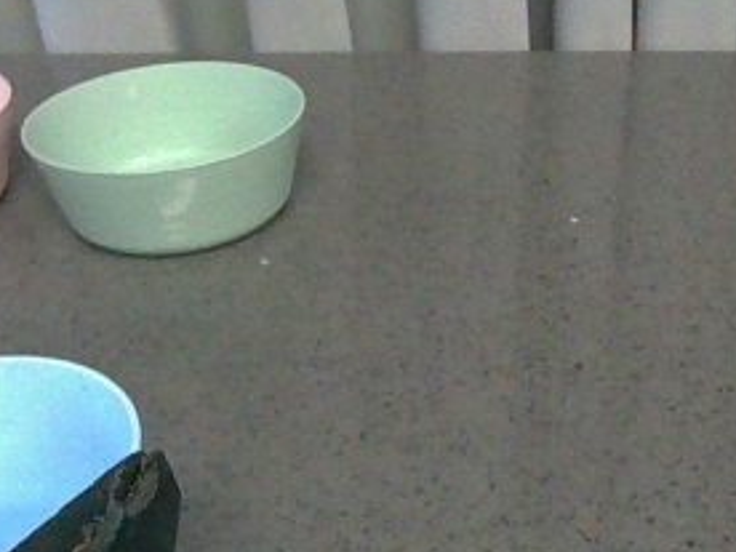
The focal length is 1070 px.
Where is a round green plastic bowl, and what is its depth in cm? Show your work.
Position in the image: (217, 166)
Opposite edges: (42, 174), (296, 142)
Span in pixels = √((296 − 42)² + (174 − 142)²) = 256 px
Physical span ≈ 9.8 cm
Depth = focal length × physical span / span in pixels = 1070 × 9.8 / 256 = 41.0 cm
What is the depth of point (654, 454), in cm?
32.5
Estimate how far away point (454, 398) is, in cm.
34.9
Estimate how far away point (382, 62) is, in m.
0.608
